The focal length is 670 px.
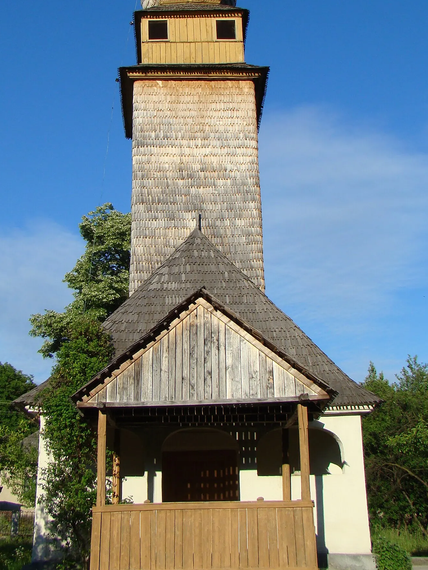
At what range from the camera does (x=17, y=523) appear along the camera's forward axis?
86.9 feet

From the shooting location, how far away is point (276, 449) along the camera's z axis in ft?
45.7

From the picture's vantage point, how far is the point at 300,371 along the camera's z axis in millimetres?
10762

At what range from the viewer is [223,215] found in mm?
18521

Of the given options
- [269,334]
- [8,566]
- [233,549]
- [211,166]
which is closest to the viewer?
[233,549]

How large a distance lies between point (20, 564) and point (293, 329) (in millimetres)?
9005

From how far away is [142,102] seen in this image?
1963 cm

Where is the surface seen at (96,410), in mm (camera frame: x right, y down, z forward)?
(-1932, 2061, 11107)

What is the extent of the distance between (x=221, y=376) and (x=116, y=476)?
273 centimetres

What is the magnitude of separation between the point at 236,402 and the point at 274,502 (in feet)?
5.16

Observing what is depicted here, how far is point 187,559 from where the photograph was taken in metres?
10.3

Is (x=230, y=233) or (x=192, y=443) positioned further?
(x=230, y=233)

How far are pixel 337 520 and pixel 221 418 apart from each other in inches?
147

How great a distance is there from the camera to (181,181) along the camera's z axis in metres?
18.9

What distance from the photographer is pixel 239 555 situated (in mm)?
10346

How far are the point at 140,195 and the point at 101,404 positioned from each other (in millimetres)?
9153

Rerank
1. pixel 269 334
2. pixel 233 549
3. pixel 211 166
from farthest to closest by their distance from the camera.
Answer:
pixel 211 166 > pixel 269 334 > pixel 233 549

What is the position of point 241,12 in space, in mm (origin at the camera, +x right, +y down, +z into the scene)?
(905, -8703, 20733)

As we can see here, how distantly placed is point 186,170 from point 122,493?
933 cm

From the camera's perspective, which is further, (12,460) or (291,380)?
(12,460)

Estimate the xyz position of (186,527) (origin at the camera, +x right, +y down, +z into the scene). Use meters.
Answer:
(-0.42, 3.66, 10.47)

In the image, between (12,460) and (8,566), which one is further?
(12,460)

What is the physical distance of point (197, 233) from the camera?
15.9 m
